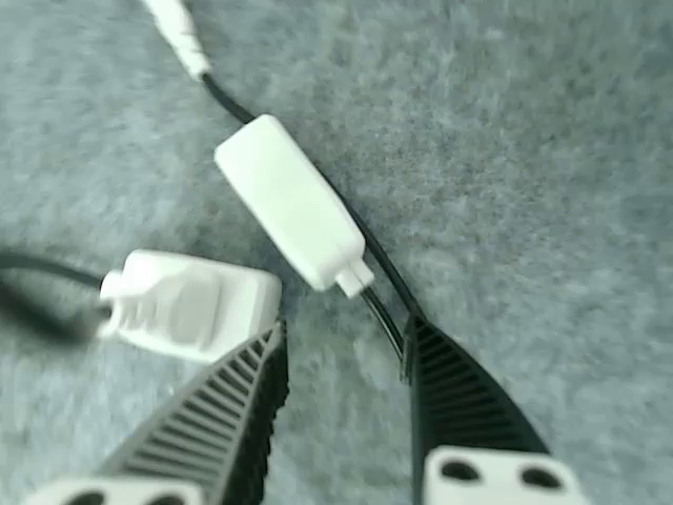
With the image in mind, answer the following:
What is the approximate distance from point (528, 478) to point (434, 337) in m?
0.043

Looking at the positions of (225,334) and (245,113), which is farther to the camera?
(245,113)

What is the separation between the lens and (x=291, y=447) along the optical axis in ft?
0.509

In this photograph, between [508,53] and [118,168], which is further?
[118,168]

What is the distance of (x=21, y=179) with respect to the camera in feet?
0.643

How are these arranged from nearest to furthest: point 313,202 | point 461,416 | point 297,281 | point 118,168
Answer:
point 461,416 → point 313,202 → point 297,281 → point 118,168

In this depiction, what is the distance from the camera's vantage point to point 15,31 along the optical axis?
20.7 centimetres

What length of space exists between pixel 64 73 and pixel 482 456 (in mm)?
210

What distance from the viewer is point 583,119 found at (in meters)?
0.142

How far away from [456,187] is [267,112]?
0.072 metres

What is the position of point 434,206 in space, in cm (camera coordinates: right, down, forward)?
(3.2, -1.5, 15.1)

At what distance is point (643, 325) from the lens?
0.133m

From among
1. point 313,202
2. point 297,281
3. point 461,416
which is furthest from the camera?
point 297,281

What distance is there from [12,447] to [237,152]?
150 millimetres

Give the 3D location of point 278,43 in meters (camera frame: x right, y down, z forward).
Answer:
(-0.020, -0.076, 0.172)

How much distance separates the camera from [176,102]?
181mm

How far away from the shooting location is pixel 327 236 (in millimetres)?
128

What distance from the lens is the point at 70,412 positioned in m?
0.178

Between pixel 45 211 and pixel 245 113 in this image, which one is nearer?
pixel 245 113

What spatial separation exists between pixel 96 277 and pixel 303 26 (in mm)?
120

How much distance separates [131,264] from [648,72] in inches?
6.63

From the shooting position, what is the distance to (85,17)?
197 mm

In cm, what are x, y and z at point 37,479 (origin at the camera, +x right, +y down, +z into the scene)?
(-11.3, 8.6, 18.0)
